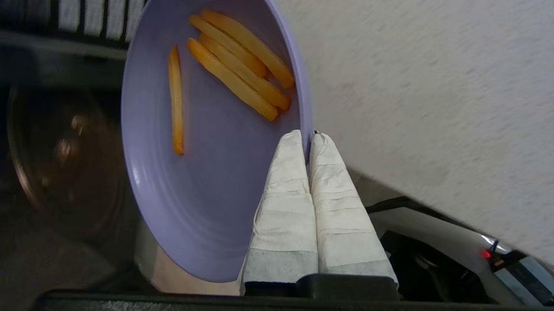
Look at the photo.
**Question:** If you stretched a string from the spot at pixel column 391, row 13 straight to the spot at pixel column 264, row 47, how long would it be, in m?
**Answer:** Roughly 0.167 m in a straight line.

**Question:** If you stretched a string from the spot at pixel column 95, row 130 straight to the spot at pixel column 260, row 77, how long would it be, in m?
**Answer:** Roughly 0.350 m in a straight line.

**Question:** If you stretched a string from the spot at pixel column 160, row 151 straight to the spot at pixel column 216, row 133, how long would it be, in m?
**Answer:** Roughly 0.062 m in a straight line.

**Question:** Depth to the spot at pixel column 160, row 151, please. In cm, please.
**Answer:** Roughly 24.0 cm.

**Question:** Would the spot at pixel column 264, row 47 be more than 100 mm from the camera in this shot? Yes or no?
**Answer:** yes

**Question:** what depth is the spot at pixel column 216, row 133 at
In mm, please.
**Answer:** 213 mm from the camera.

